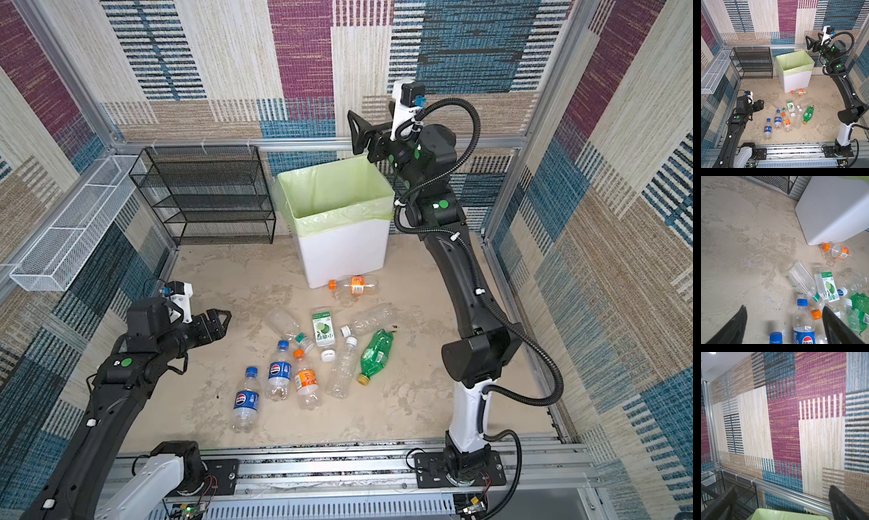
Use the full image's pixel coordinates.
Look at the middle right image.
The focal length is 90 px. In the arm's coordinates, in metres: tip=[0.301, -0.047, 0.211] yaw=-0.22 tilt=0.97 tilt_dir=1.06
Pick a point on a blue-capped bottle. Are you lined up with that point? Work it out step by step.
Blue-capped bottle: at (803, 321)
Going straight down, the gripper lands at: (755, 307)
Offset right in the image ≈ 0.118 m
Offset up in the image ≈ -0.030 m
Image right, in the arm's axes = (cos(yaw), sin(yaw)) = (cos(-0.22), sin(-0.22)) = (0.976, -0.218)
Image up, in the arm's axes = (-sin(yaw), cos(yaw)) = (0.218, 0.976)
Move = offset right * image right + offset up * image up = 0.118 * (0.976, -0.218) + (-0.030) * (0.218, 0.976) = (0.109, -0.055) m
Target = tip + move = (0.301, -0.047) + (0.109, -0.055) = (0.410, -0.102) m
Length of the move = sqrt(0.109^2 + (-0.055)^2) = 0.122 m
Lined up (within 0.02 m)? 0.122 >= 0.02, so no
